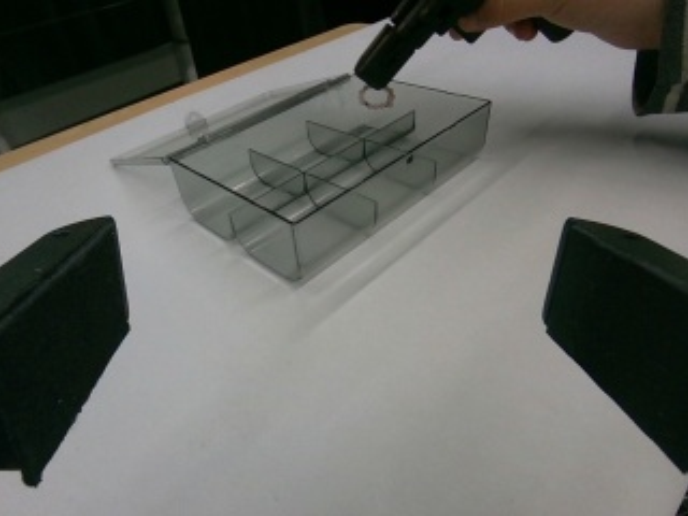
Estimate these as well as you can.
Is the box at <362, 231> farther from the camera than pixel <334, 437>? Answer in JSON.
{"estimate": true}
